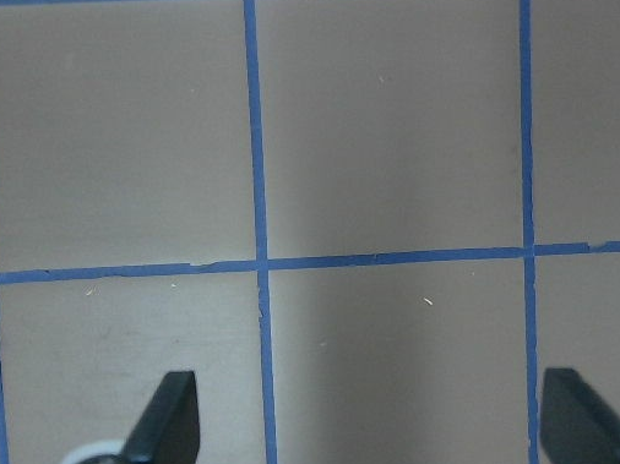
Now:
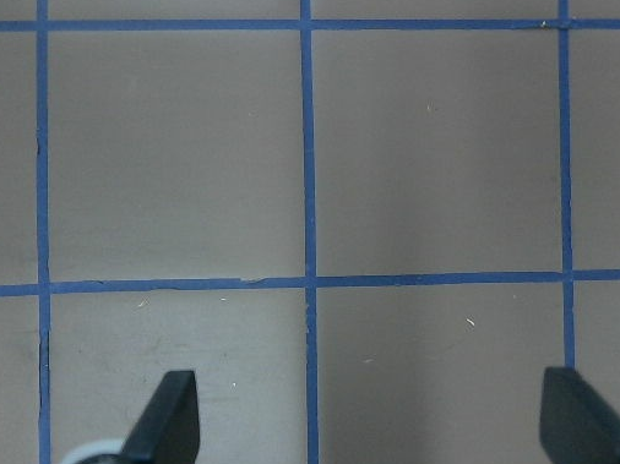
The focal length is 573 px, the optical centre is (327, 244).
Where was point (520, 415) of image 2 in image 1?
[481, 395]
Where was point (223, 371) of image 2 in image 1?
[176, 358]
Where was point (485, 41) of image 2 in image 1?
[441, 3]
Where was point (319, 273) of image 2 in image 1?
[270, 255]
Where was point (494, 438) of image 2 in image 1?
[455, 418]
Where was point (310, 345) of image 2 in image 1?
[264, 330]
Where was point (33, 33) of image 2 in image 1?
out of view
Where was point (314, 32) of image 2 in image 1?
out of view
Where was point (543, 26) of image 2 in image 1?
out of view
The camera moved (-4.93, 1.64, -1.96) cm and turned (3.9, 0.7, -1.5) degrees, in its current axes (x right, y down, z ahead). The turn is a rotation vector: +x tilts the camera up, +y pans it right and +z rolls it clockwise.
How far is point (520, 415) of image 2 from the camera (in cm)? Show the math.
Match in image 1: (481, 395)
Lens distortion: small
With the camera's turn undone = (481, 395) rotated by (-3.9, -0.7, 1.5) degrees = (472, 441)
Disparity in x = 472 − 520 = -48 px
Pixels from centre = 472 − 327 = 145 px
Depth = (focal length × move right − pixels from centre × move ahead) / disparity = (573 × (-4.93) − 145 × (-1.96)) / (-48) = (-2824.89 − (-284.2)) / (-48) = -2540.69 / (-48) = 52.9 cm
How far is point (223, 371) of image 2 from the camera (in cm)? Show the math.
Match in image 1: (176, 358)
Lens distortion: small
With the camera's turn undone = (176, 358) rotated by (-3.9, -0.7, 1.5) degrees = (163, 395)
Disparity in x = 163 − 223 = -60 px
Pixels from centre = 163 − 327 = -164 px
Depth = (focal length × move right − pixels from centre × move ahead) / disparity = (573 × (-4.93) − (-164) × (-1.96)) / (-60) = (-2824.89 − 321.44) / (-60) = -3146.33 / (-60) = 52.4 cm
